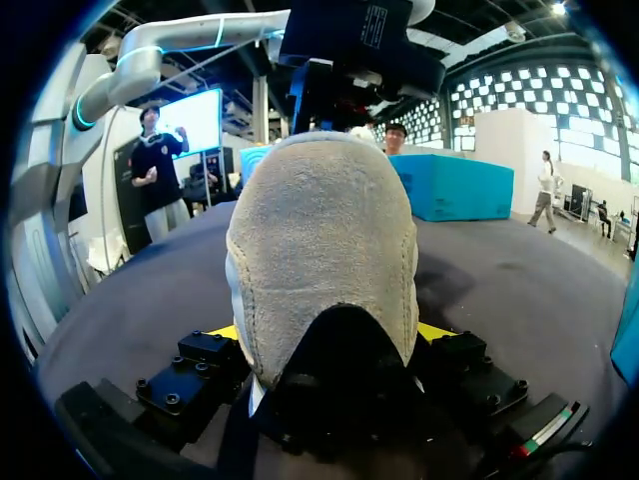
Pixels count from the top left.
(1) How much distance separates the camera from the point at 193,203? (Unit: meters)
Solution: Roughly 3.107 metres from the viewpoint.
(2) Along the viewing direction, how far away is the point at 261,301? (Unit: meters)
Solution: The point at 261,301 sits about 0.066 metres away.
(3) The point at 469,133 is less than 3 metres from camera, true? Reply YES or NO.
Solution: NO
(4) How much is the distance from the point at 193,203 to the point at 261,301? (Unit: meters)
Solution: Just about 4.003 metres.
(5) What's the camera depth reading for the point at 236,91? (Unit: meters)
Solution: About 4.251 metres.
(6) distance from camera to the point at 463,280? (Unit: meters)
Solution: Roughly 0.195 metres.
(7) Tell me how far it is between the point at 452,188 and the point at 469,133. (Unit: meters)
Solution: That's roughly 6.043 metres.
(8) I'd like the distance from the camera to the point at 362,235. (Unit: meters)
Solution: I'd estimate 0.071 metres.
